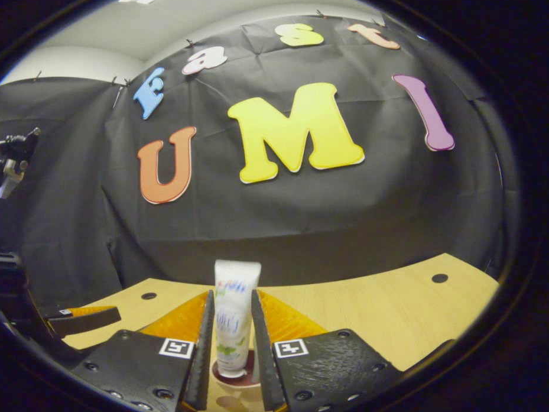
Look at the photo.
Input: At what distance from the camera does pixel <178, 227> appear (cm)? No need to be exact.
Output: 57 centimeters
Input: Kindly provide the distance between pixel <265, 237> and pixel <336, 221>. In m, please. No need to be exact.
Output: 0.20 meters
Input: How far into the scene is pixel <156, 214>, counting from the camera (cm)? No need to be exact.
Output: 60 centimeters
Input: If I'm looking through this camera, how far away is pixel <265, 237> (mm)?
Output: 509 millimeters
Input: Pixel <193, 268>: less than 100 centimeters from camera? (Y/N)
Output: Y
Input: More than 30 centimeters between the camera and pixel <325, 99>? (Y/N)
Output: Y
